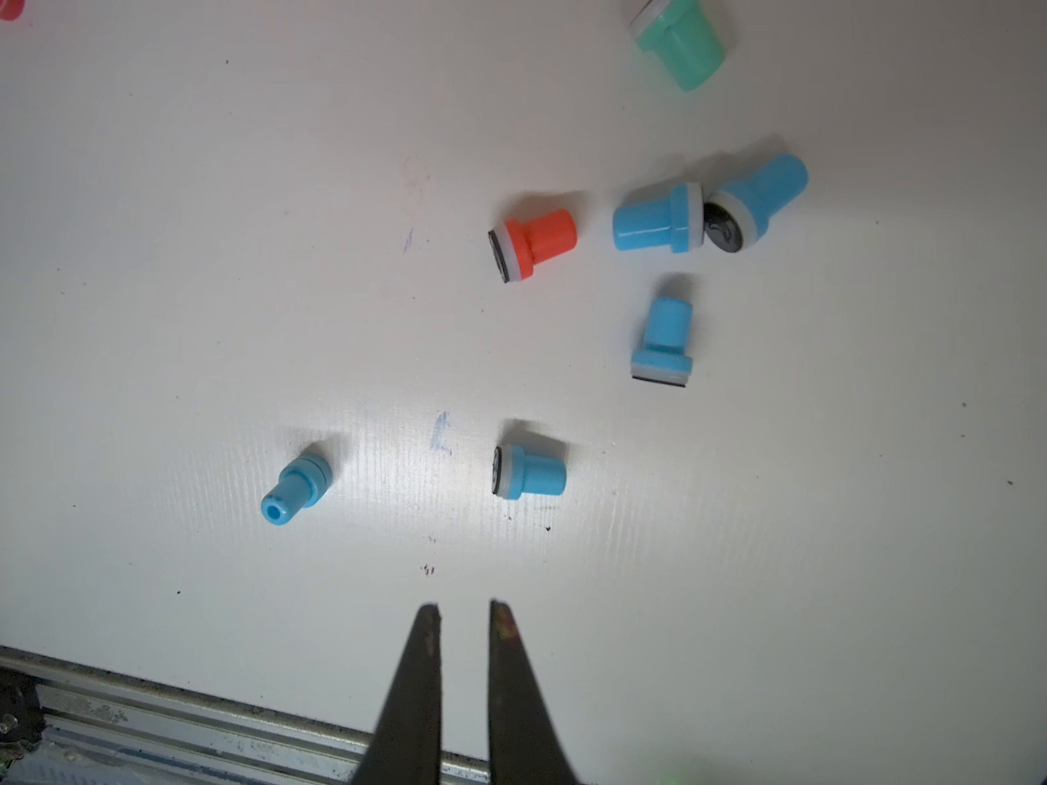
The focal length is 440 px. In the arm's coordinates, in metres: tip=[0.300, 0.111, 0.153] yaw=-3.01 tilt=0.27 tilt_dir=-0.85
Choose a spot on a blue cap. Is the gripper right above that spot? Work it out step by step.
Blue cap: at (665, 222)
Going straight down, the gripper lands at: (508, 420)
Gap right in the picture ≈ 0.063 m
Gap up in the picture ≈ 0.090 m
Picture right, in the arm's axes = (cos(yaw), sin(yaw)) = (cos(-3.01), sin(-3.01)) = (-0.991, -0.131)
Picture up, in the arm's axes = (-sin(yaw), cos(yaw)) = (0.131, -0.991)
Move = gap right * picture right + gap up * picture up = 0.063 * (-0.991, -0.131) + 0.090 * (0.131, -0.991) = (-0.051, -0.097) m
New position = tip + move = (0.300, 0.111) + (-0.051, -0.097) = (0.249, 0.014) m
Distance to move = sqrt((-0.051)^2 + (-0.097)^2) = 0.110 m
Lined up (within 0.02 m)? 0.110 >= 0.02, so no
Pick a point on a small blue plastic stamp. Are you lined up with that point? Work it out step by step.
Small blue plastic stamp: at (303, 483)
Going straight down, the gripper lands at: (508, 420)
Gap right in the picture ≈ -0.111 m
Gap up in the picture ≈ -0.036 m
Picture right, in the arm's axes = (cos(yaw), sin(yaw)) = (cos(-3.01), sin(-3.01)) = (-0.991, -0.131)
Picture up, in the arm's axes = (-sin(yaw), cos(yaw)) = (0.131, -0.991)
Move = gap right * picture right + gap up * picture up = -0.111 * (-0.991, -0.131) + (-0.036) * (0.131, -0.991) = (0.105, 0.050) m
New position = tip + move = (0.300, 0.111) + (0.105, 0.050) = (0.405, 0.161) m
Distance to move = sqrt(0.105^2 + 0.050^2) = 0.116 m
Lined up (within 0.02 m)? 0.116 >= 0.02, so no
